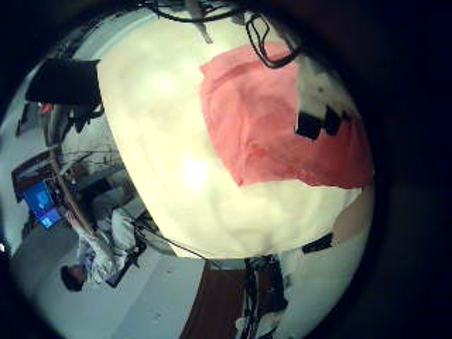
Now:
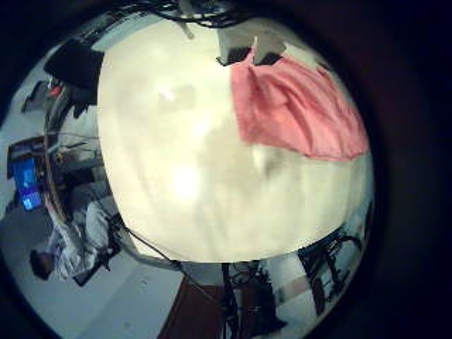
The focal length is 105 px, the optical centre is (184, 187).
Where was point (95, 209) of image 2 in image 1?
[120, 216]
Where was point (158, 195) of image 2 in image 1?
[197, 219]
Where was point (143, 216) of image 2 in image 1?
[183, 232]
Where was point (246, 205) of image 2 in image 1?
[264, 222]
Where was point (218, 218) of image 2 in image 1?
[244, 230]
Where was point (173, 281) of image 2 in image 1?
[196, 268]
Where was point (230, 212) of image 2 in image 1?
[253, 227]
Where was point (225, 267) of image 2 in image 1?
[247, 259]
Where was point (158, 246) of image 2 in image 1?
[196, 250]
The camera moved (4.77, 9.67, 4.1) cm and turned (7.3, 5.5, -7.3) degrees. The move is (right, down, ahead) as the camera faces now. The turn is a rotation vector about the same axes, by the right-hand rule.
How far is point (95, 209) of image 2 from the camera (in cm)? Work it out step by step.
Match in image 1: (120, 216)
Lens distortion: too large to triangulate
Estimated depth ~ 66.1 cm
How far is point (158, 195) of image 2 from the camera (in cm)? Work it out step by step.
Match in image 1: (197, 219)
Lens distortion: small
Without the rotation = (197, 219) rotated by (-7.3, -5.5, 7.3) degrees = (182, 235)
Shift in y = 235 - 195 = 40 px
Pixels from centre = 235 - 187 = 48 px
Depth = (focal length * move down - pixels from centre * move ahead) / shift = (105 * 9.67 - 48 * 4.1) / 40 = (1015.35 - 196.8) / 40 = 818.55 / 40 = 20.5 cm
